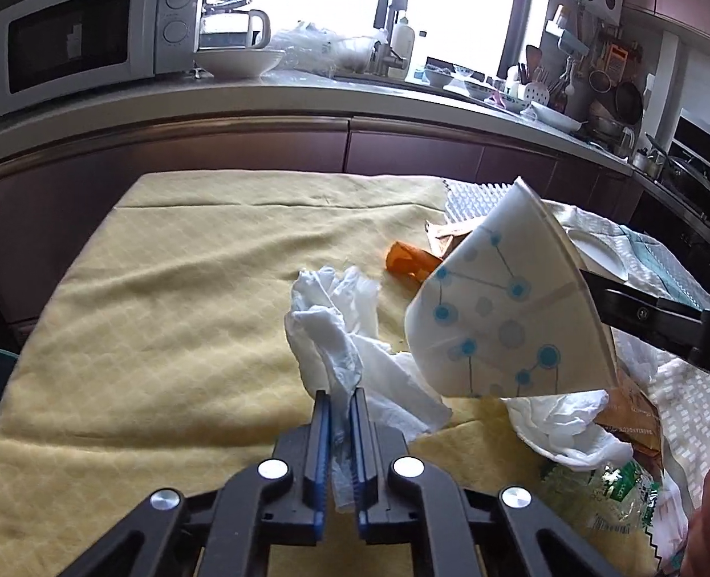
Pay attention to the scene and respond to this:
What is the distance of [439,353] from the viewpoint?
5.52 inches

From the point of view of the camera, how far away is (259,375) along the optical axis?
16.9cm

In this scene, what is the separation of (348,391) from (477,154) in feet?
2.481

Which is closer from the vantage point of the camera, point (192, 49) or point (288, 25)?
point (192, 49)

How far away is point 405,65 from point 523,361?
1168mm

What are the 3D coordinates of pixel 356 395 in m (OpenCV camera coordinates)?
(0.001, 0.035, 0.111)

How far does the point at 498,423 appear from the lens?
172 mm

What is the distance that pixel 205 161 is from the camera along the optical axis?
49.1 centimetres

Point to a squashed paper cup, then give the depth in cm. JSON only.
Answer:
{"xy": [505, 308], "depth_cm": 12.1}

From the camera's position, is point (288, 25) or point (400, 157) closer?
point (400, 157)

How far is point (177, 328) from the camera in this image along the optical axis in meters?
0.184

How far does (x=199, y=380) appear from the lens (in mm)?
158

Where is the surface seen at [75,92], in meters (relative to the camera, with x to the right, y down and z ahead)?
(-0.536, -0.401, 0.441)

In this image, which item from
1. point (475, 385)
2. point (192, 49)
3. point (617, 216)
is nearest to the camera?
point (475, 385)

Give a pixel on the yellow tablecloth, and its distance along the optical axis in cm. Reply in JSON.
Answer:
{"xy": [151, 308], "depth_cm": 19.2}

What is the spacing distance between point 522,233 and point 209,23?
1.052m

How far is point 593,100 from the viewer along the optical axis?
1403mm

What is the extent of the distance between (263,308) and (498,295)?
139mm

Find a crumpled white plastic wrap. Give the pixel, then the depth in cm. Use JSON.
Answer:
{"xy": [328, 319], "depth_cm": 12.6}

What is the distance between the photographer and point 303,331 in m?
0.130
